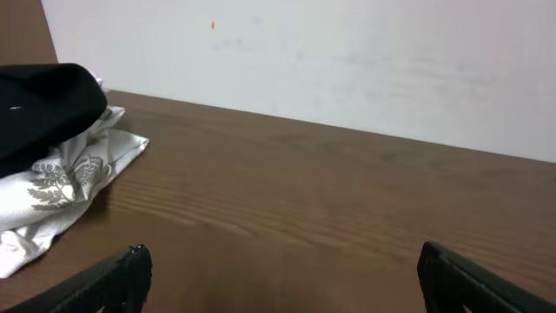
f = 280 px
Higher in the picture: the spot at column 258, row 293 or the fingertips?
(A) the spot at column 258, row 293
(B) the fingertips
(B) the fingertips
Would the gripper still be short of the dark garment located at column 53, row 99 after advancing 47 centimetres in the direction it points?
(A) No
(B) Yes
(A) No
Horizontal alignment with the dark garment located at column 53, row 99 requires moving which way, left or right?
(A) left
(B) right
(A) left
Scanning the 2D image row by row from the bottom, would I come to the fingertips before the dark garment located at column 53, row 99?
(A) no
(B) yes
(B) yes
